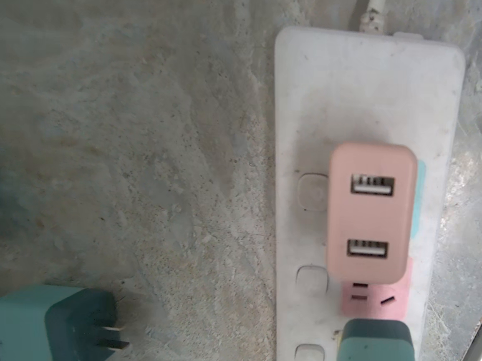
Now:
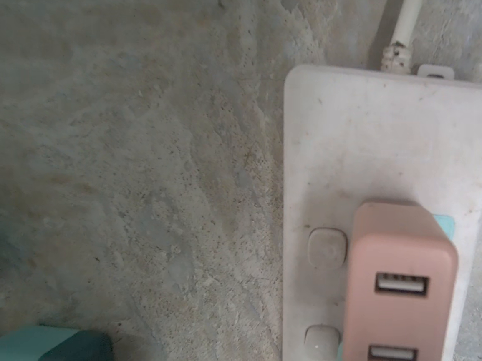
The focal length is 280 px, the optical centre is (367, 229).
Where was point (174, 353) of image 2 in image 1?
[175, 309]
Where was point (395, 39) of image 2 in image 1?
[371, 6]
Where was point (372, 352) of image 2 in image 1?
[350, 248]
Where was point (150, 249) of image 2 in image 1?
[152, 208]
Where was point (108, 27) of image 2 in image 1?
[115, 0]
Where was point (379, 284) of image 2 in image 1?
[354, 187]
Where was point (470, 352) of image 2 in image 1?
[448, 300]
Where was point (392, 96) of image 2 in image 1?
[368, 52]
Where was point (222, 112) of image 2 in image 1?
[219, 78]
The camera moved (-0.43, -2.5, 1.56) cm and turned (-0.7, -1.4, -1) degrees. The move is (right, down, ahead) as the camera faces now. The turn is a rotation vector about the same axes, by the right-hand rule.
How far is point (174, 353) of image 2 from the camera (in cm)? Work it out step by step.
Match in image 1: (175, 309)
Lens distortion: small, but non-square pixels can throw off triangulation
Estimated depth ≈ 16.3 cm
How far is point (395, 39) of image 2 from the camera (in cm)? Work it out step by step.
Match in image 1: (371, 6)
Lens distortion: small, but non-square pixels can throw off triangulation
Estimated depth ≈ 10.2 cm
